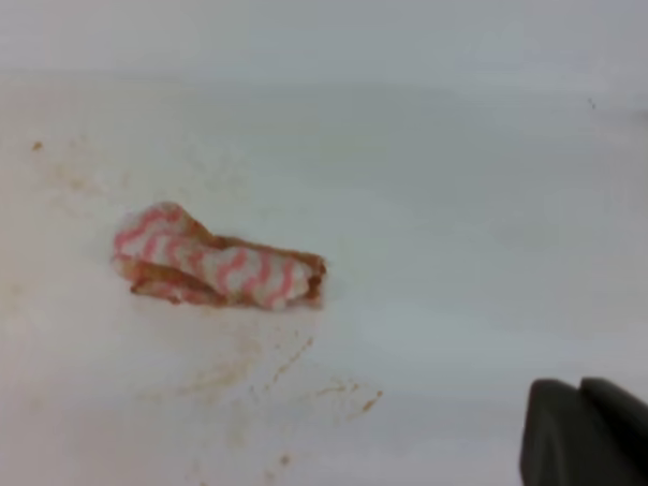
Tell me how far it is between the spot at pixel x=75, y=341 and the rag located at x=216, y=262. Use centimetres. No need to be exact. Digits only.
8
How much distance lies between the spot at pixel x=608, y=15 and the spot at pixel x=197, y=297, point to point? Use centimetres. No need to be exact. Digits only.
42
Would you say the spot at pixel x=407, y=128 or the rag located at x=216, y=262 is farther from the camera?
spot at pixel x=407, y=128
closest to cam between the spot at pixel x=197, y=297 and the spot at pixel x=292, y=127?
spot at pixel x=197, y=297
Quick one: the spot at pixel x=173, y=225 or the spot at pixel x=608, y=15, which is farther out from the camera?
spot at pixel x=608, y=15
